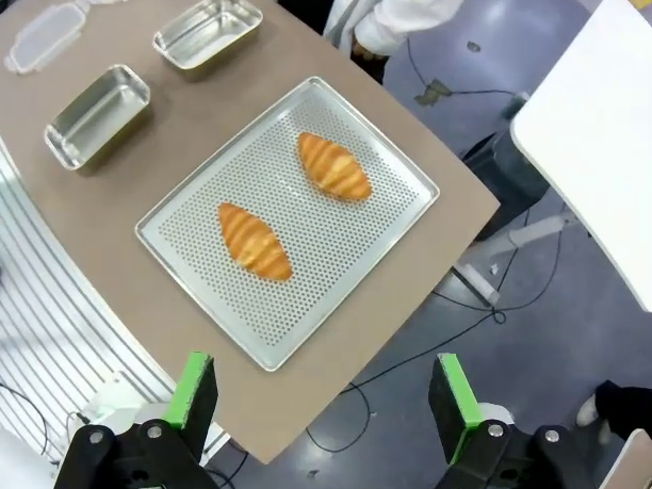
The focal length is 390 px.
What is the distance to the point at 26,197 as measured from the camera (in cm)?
65.6

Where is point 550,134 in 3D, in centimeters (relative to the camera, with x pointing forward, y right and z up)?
(72.1, 48.7, 24.1)

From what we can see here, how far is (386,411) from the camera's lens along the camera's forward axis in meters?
1.408

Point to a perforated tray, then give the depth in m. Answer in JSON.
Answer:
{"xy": [345, 244], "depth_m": 0.605}

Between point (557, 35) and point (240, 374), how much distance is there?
2.715 meters

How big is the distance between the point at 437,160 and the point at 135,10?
2.263 ft

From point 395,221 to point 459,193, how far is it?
0.137 meters

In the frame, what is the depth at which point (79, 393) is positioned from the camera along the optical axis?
0.611m

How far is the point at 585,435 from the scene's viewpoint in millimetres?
1502

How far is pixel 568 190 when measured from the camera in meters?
0.703

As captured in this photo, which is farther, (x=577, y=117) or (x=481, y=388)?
(x=481, y=388)

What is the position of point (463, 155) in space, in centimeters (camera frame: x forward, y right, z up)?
(166.9, 63.3, 41.3)

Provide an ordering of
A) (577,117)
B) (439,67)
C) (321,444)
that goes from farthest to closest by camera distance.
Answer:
(439,67)
(321,444)
(577,117)

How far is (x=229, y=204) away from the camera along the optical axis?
57.1 cm

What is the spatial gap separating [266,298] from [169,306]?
0.150 meters

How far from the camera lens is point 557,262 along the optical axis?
165.0 centimetres

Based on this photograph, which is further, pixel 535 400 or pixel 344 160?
pixel 535 400

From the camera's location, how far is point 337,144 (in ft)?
1.947
